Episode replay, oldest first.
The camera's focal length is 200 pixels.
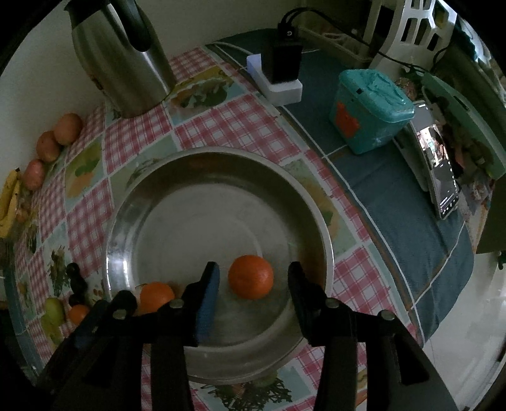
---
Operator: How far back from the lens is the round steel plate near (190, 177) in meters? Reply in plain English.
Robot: Maybe 0.204 metres.
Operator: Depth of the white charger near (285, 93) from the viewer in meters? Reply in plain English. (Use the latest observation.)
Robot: About 0.219 metres from the camera.
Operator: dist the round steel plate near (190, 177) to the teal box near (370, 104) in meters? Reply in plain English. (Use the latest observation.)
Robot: ~0.204 metres
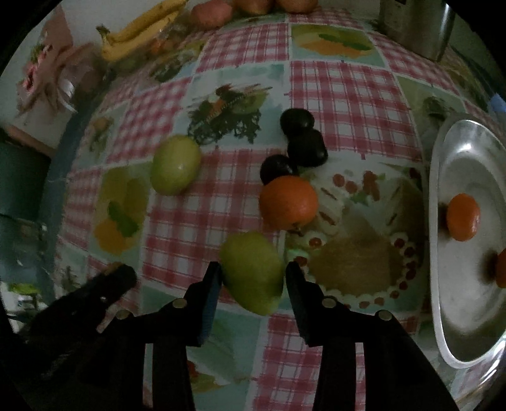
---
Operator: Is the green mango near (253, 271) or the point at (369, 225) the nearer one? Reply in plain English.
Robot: Going with the green mango near (253, 271).
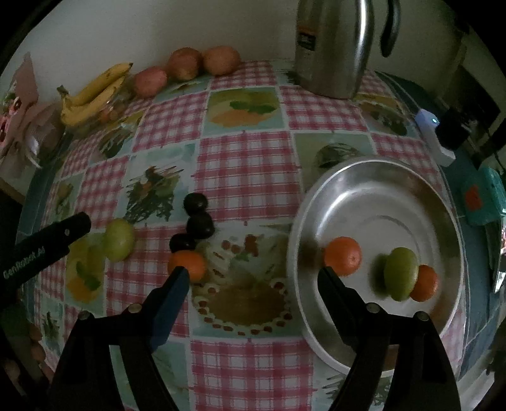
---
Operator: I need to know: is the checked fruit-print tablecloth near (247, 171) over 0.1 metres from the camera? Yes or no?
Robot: Yes
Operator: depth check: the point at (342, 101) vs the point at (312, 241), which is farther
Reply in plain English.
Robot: Farther: the point at (342, 101)
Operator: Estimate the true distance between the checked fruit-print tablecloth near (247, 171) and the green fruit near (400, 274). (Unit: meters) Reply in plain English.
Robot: Somewhere around 0.200 metres.
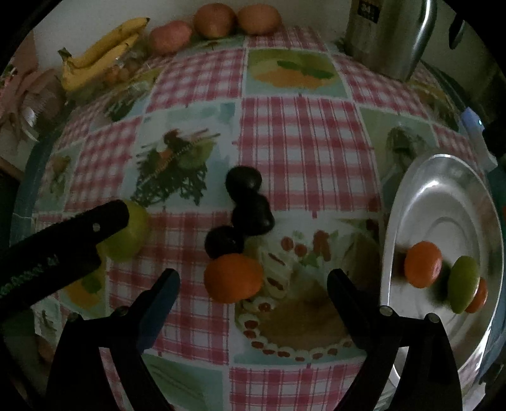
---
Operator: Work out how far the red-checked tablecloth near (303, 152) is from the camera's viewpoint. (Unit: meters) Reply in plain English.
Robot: 0.155 metres from the camera.
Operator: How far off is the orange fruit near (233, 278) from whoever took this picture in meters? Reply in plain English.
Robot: Approximately 0.105 metres.
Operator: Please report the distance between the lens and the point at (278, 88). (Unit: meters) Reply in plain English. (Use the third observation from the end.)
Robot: Its depth is about 0.159 metres.
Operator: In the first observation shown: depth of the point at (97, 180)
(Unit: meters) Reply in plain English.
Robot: Roughly 0.229 metres from the viewpoint.
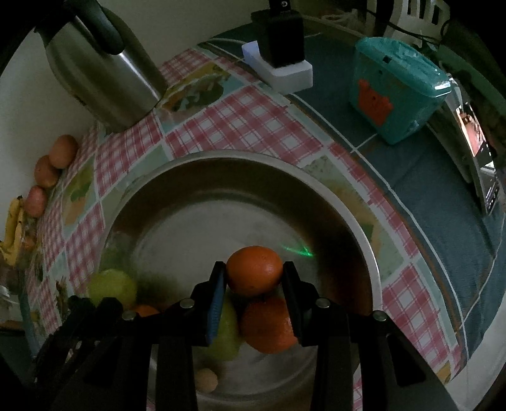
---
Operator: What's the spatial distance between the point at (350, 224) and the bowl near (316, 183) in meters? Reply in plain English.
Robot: I get 0.033 metres.
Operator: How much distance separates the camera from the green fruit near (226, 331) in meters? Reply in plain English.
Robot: Roughly 0.103 metres from the viewpoint.
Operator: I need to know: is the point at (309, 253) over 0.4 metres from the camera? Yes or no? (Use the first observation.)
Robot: No
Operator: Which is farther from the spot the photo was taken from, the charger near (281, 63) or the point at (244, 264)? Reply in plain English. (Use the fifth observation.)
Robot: The charger near (281, 63) lies farther out.
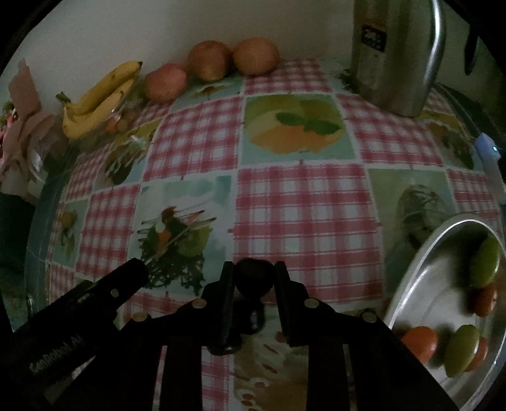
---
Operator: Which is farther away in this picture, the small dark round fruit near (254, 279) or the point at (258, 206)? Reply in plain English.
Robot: I think the point at (258, 206).
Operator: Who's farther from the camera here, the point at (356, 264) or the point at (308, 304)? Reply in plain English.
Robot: the point at (356, 264)
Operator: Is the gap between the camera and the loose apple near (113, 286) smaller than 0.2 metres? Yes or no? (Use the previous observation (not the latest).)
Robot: Yes
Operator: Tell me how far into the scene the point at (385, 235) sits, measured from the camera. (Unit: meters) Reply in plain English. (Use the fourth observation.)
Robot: 0.131 metres from the camera.
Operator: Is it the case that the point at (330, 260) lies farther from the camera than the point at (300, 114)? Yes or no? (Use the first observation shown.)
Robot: No
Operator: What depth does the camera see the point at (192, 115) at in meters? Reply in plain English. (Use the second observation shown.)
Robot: 0.180 metres or so.
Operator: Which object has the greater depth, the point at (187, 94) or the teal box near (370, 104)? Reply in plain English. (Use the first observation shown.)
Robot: That would be the point at (187, 94).
